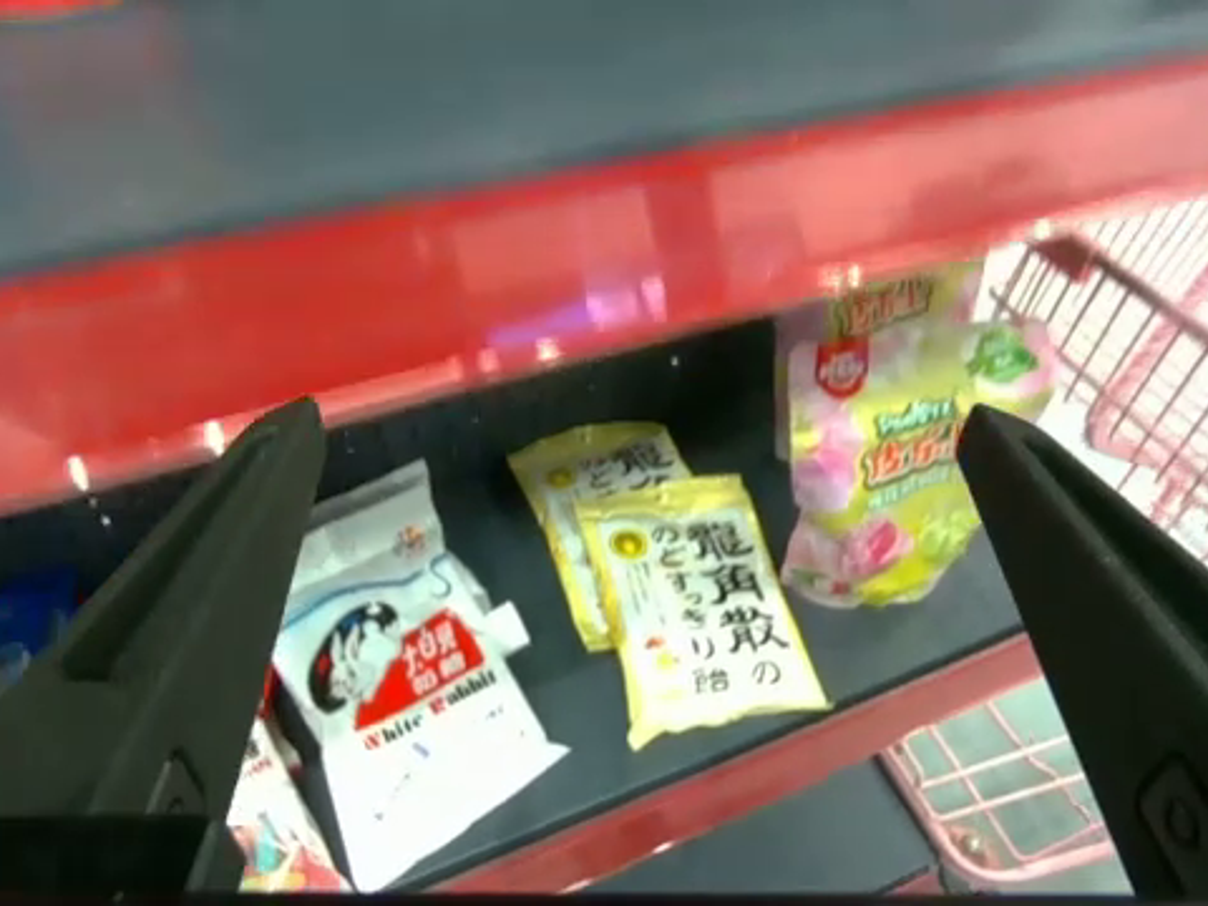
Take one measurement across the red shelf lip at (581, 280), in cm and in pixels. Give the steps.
Physical size ≈ 4.1 cm
Endpoints: (555, 174), (600, 352)
Size in pixels = sqrt((600 - 555)^2 + (352 - 174)^2) = 184 px
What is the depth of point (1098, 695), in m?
0.095
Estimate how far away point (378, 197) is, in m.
0.171
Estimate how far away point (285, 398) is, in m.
0.174
